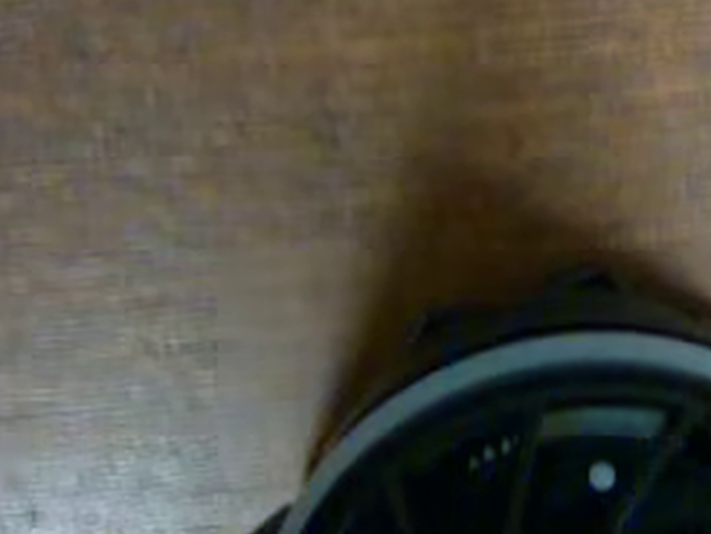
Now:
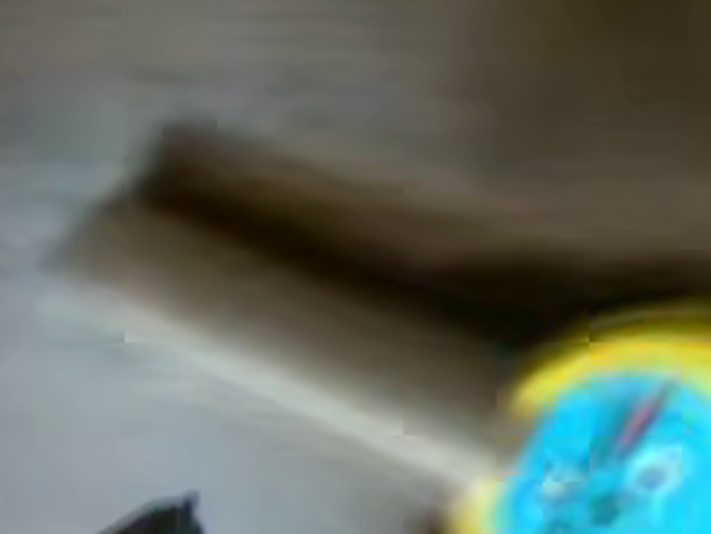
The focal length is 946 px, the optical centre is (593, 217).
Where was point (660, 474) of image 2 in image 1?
out of view
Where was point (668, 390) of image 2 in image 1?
out of view
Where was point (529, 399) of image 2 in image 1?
out of view
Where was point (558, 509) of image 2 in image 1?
out of view
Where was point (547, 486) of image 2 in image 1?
out of view
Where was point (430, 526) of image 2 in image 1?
out of view
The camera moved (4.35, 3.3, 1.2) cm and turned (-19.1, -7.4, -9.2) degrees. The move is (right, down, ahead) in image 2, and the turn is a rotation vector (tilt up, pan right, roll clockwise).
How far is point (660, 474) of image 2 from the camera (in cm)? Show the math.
Match in image 1: out of view, so can't triangulate
Depth ≈ 11.4 cm
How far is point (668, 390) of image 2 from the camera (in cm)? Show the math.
Match in image 1: out of view, so can't triangulate
Depth ≈ 11.1 cm
